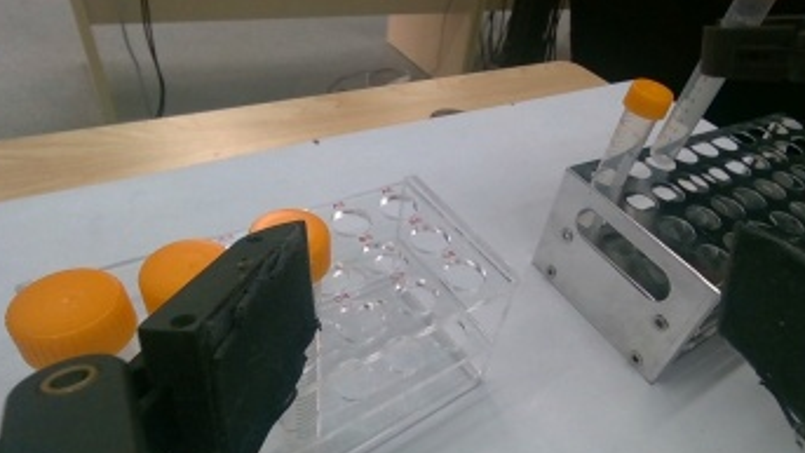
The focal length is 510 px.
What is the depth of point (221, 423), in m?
0.065
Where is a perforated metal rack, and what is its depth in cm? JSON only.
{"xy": [632, 259], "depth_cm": 26.5}
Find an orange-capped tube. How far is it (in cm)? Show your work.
Location: (172, 266)
Edges: (142, 292), (202, 240)
Size in pixels = √((202 - 142)² + (292 - 240)²) = 79 px
Actual size ≈ 1.8 cm
Depth = focal length · actual size / size in pixels = 510 · 1.8 / 79 = 11.6 cm
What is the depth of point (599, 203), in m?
0.266
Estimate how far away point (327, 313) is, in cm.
18.0
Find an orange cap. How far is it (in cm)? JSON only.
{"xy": [69, 315], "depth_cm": 10.3}
